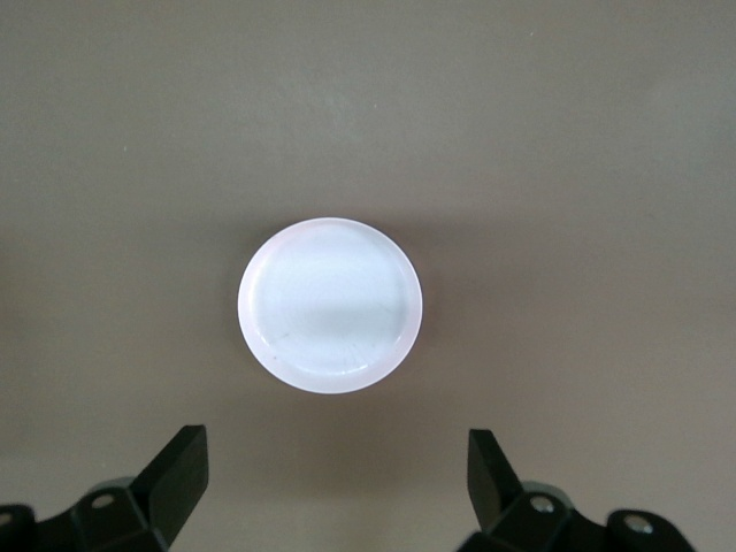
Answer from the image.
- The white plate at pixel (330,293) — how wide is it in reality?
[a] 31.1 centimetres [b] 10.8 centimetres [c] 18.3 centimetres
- [c] 18.3 centimetres
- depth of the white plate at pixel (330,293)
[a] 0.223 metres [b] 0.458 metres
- [b] 0.458 metres
